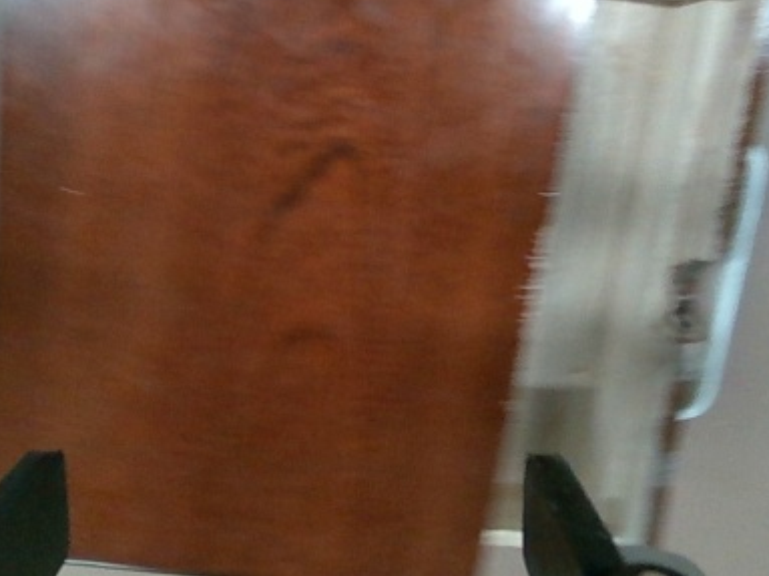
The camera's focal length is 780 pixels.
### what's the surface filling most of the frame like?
It's a glossy, flat panel that looks like wood.

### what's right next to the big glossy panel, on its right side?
A pale, cream-colored opening or frame is just to the right of the panel.

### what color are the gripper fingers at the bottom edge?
black

### How much space is there between your fingertips and the spot seen at (278, 215)?
Around 201 millimeters to the spot seen at (278, 215).

